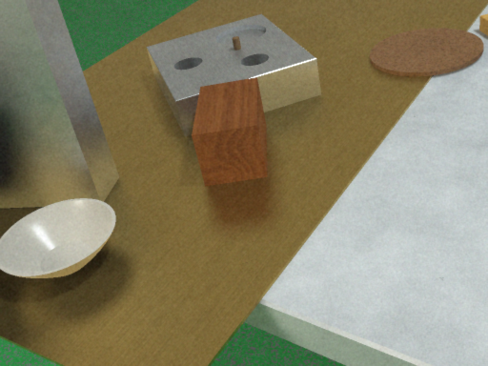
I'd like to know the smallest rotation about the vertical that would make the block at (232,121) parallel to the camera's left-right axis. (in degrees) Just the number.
89

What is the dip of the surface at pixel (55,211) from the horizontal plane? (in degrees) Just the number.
49

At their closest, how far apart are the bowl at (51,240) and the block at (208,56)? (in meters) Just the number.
0.13

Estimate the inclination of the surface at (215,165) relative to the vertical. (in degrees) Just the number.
0

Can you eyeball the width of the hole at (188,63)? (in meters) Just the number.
0.03

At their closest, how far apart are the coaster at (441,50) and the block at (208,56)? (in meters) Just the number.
0.06

